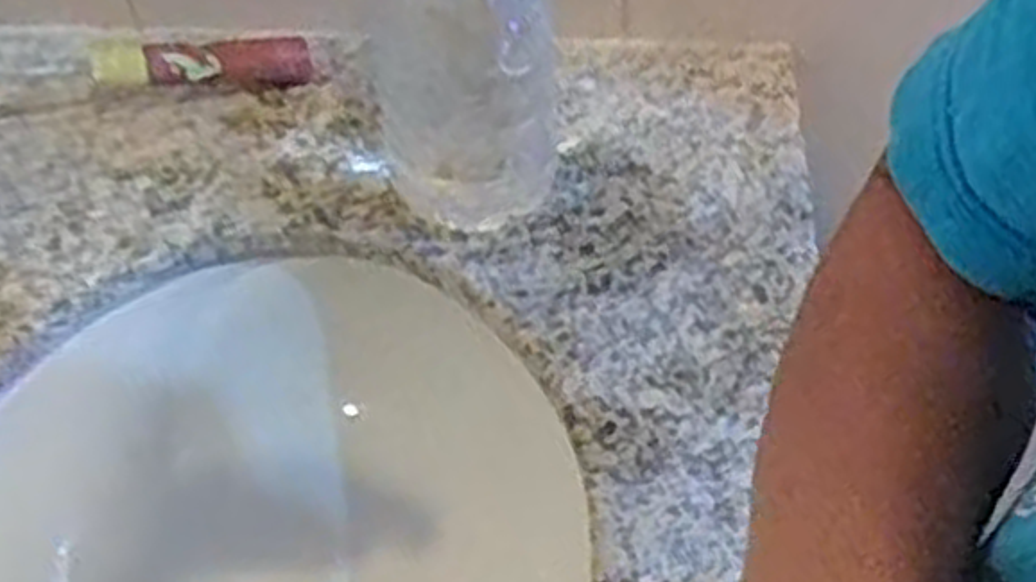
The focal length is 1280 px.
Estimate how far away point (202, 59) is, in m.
0.723
